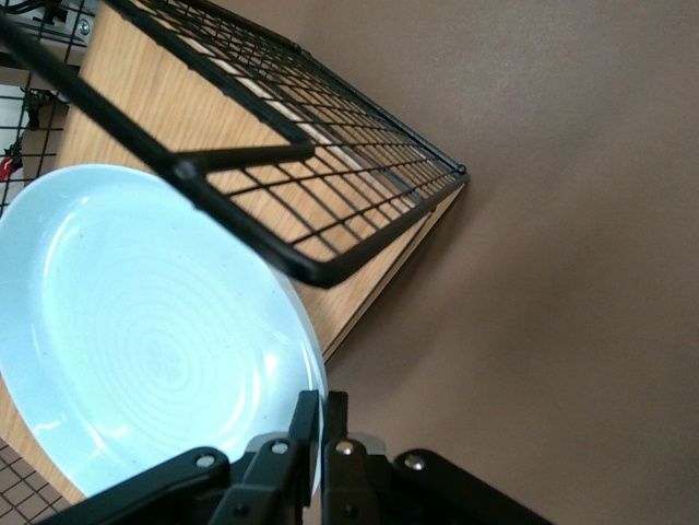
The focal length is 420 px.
Looking through the camera, pixel (50, 479) is about two hundred seventy-four millimetres away.
The range from the camera to pixel (74, 271) is two hundred one millimetres.
The depth of pixel (511, 172) is two hundred eighty-four millimetres.
Seen from the camera, pixel (380, 67) lies at a depth of two hundred ninety-four millimetres.
Looking through the camera, pixel (383, 85) is about two hundred ninety-seven millimetres away.
